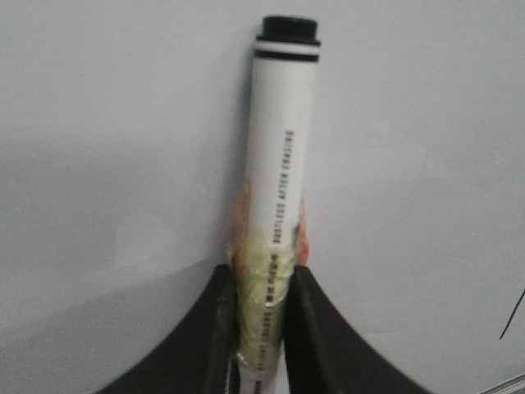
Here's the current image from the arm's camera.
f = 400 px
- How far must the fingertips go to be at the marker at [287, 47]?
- The fingertips are 0.068 m from the marker at [287, 47].
